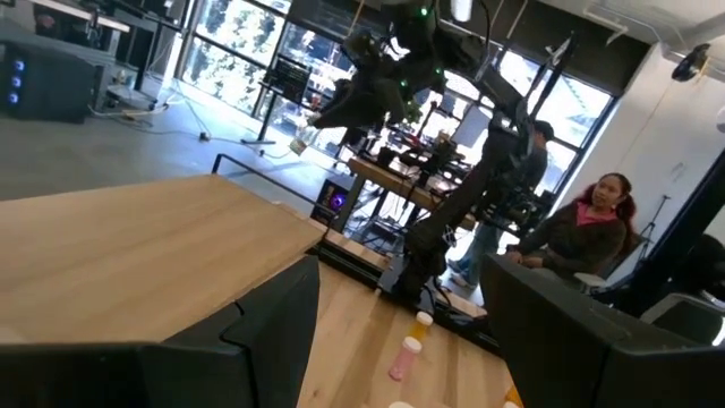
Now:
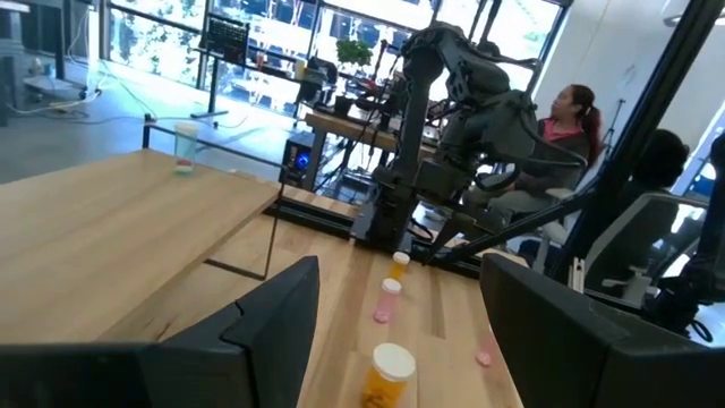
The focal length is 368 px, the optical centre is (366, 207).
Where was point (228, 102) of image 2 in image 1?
[277, 133]
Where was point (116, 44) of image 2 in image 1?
[189, 67]
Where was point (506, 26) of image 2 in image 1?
[555, 107]
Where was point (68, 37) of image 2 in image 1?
[152, 56]
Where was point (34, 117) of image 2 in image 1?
[107, 119]
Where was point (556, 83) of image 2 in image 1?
[598, 169]
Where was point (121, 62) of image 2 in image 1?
[190, 83]
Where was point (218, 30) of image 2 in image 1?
[282, 69]
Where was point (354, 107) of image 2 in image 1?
[396, 160]
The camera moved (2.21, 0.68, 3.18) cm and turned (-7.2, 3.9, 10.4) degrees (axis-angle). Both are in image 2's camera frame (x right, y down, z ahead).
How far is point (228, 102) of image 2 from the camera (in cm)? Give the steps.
Same point in image 1: (277, 133)
Lens distortion: small
Corrected for the turn = (277, 133) rotated by (7.2, -3.9, -10.4) degrees = (230, 102)
Disparity in x = 230 − 228 = 2 px, too small to triangulate
Estimated depth ≈ 417.5 cm
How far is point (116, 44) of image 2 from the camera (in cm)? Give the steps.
Same point in image 1: (189, 67)
Lens distortion: small
Corrected for the turn = (189, 67) rotated by (7.2, -3.9, -10.4) degrees = (117, 45)
Disparity in x = 117 − 116 = 1 px, too small to triangulate
Estimated depth ≈ 398.9 cm
